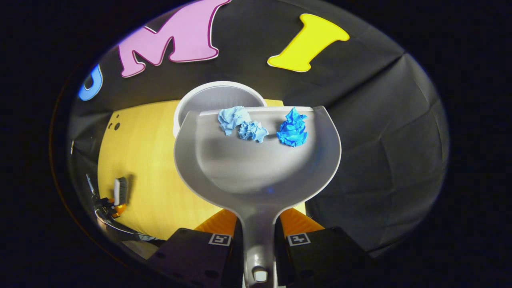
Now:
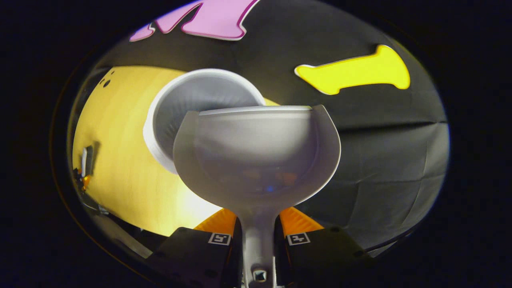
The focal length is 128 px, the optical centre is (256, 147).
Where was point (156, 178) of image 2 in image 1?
[190, 208]
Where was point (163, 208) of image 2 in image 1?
hidden
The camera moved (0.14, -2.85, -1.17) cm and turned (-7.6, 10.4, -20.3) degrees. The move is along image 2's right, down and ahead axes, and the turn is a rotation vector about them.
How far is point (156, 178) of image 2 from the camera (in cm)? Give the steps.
Match in image 1: (190, 208)
Lens distortion: too large to triangulate
Estimated depth ≈ 27.2 cm
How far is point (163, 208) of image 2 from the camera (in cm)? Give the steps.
Match in image 1: hidden, so can't triangulate
Estimated depth ≈ 27.2 cm
